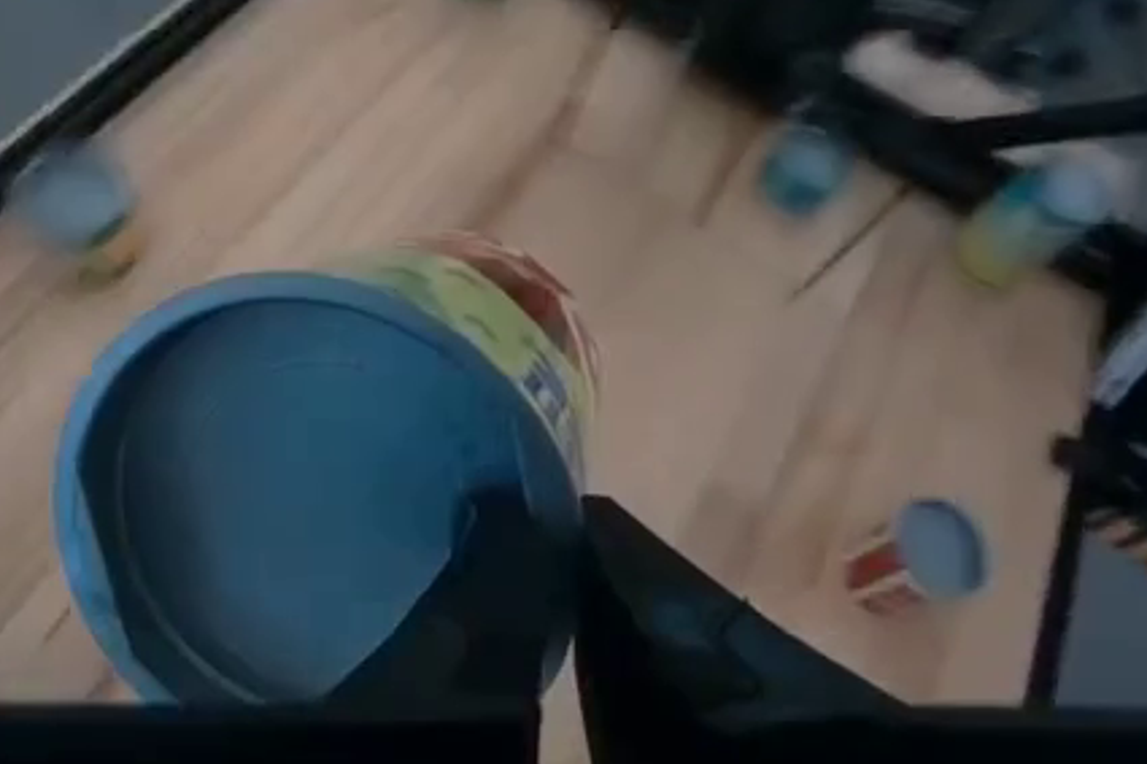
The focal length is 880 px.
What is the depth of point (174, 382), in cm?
11.4
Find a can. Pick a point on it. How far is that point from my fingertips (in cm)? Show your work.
Where the fingertips would meet: at (568, 548), depth ≈ 11.0 cm
Can: at (916, 562), depth ≈ 51.9 cm
Forward = object depth - fingertip depth = 51.9 - 11.0 = 40.9 cm
Right of the fingertips ≈ 24.6 cm
Down from the fingertips ≈ 8.1 cm
Distance = √(forward² + right² + down²) = √(40.9² + 24.6² + 8.1²) = 48.4 cm
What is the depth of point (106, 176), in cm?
52.3
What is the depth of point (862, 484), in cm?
60.1
